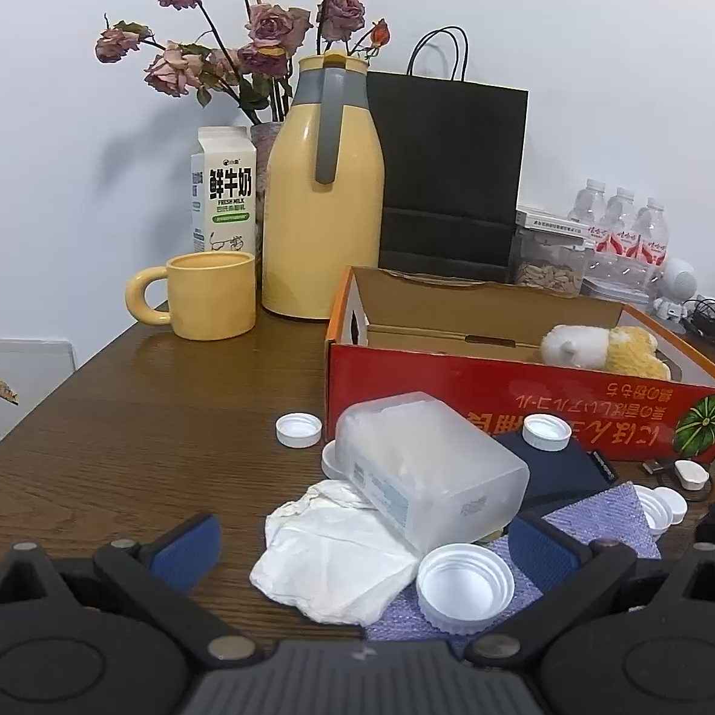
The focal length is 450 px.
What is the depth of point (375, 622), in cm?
16.3
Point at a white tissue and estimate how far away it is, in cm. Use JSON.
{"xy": [332, 561], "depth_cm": 18.6}
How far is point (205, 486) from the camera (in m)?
0.245
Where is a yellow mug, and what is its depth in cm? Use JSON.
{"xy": [211, 288], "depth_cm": 40.8}
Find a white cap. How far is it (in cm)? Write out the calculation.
Pixel: (299, 430)
Edges: (276, 430), (321, 430)
Size in pixels = 321 - 276 = 45 px
Physical size ≈ 2.9 cm
Distance from the camera = focal length * physical size / size in pixels = 450 * 2.9 / 45 = 29.0 cm
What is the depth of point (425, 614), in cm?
16.5
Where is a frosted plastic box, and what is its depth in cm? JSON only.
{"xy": [440, 479], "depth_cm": 18.8}
